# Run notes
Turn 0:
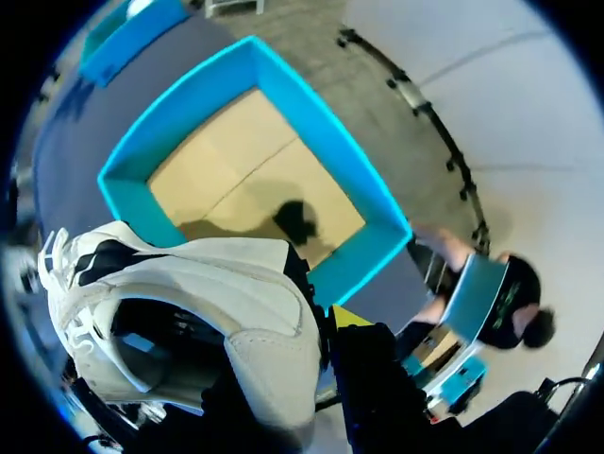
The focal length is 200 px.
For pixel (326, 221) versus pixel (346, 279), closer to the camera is pixel (346, 279).
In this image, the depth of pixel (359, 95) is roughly 42.9 inches.
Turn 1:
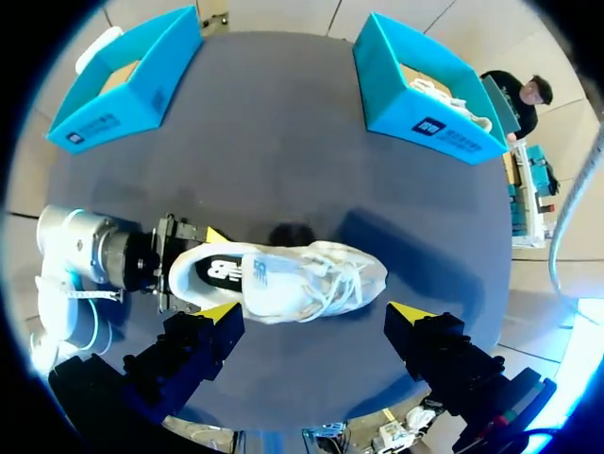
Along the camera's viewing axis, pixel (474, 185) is 16.3 inches out.
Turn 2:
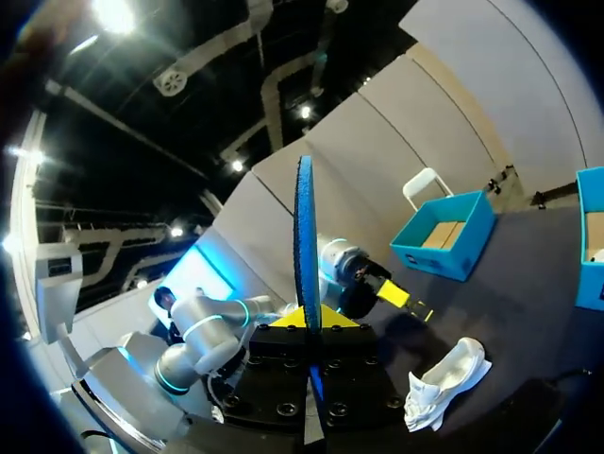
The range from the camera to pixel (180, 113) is 105.5 inches.
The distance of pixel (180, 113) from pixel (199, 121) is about 21.3 inches.
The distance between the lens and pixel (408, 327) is 21.5 inches.
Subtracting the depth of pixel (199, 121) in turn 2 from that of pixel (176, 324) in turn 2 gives -111.4 inches.
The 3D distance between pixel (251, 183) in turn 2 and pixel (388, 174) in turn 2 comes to 54.8 inches.
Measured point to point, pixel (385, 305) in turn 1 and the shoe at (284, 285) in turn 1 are 9.0 inches apart.
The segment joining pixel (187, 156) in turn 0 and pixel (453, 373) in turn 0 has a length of 59.9 inches.
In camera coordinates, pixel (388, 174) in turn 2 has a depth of 77.1 inches.
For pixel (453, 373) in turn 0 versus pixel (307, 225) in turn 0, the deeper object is pixel (453, 373) in turn 0.
